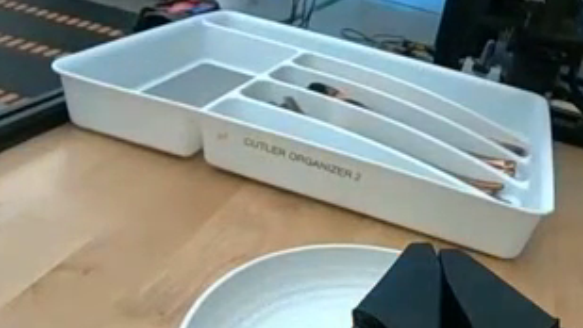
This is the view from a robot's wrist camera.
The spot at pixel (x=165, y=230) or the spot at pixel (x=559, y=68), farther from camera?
spot at pixel (x=559, y=68)
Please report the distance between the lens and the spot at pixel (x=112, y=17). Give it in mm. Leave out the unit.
3790
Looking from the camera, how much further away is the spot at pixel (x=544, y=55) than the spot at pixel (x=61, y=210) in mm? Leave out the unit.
242
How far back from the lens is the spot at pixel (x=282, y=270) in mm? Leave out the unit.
352
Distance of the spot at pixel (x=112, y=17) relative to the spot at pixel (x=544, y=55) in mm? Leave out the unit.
3472
